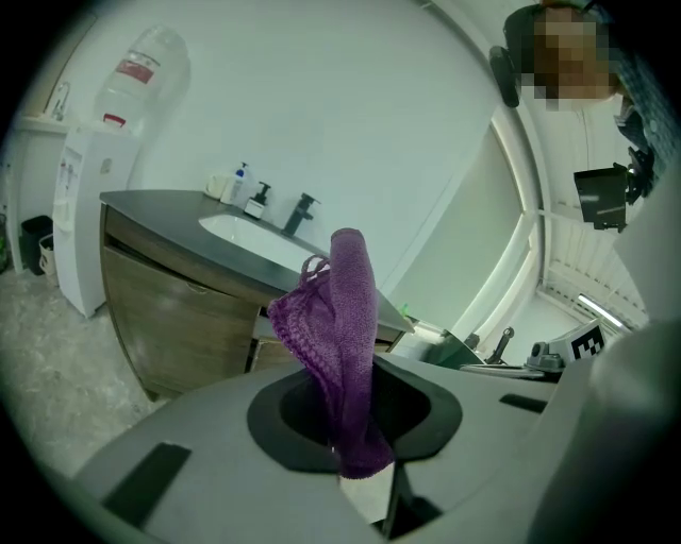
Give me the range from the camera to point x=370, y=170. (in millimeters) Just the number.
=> 675
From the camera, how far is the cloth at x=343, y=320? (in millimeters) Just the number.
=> 88
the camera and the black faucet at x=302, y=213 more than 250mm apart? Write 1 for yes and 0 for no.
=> 1
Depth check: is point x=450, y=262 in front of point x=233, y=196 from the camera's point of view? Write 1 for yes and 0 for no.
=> 0
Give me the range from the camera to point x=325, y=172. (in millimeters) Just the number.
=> 626
